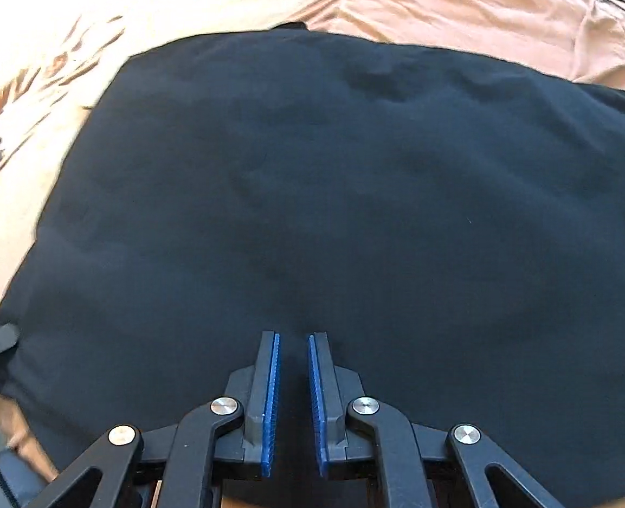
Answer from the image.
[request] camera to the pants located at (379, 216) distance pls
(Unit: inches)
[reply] 5.7
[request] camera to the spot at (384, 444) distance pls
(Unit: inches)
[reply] 2.5
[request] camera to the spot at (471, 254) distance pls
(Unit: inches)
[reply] 5.3
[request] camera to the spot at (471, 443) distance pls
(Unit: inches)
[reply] 2.5
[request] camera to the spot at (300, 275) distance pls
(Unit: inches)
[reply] 5.6
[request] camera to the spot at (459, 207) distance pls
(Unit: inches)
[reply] 5.6
